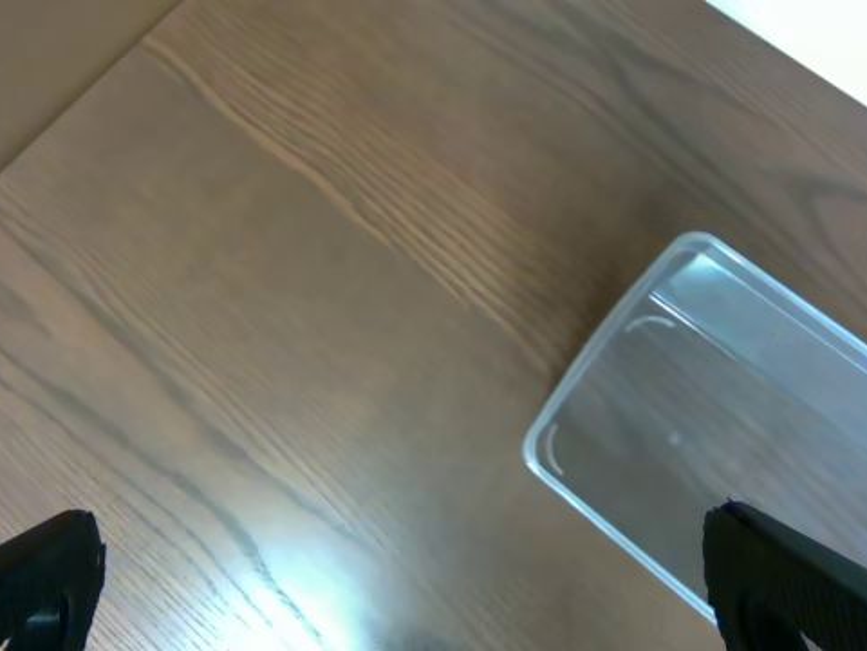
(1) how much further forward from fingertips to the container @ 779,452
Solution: 277 mm
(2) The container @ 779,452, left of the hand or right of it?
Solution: right
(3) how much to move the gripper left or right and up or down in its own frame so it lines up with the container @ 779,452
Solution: right by 266 mm / down by 203 mm
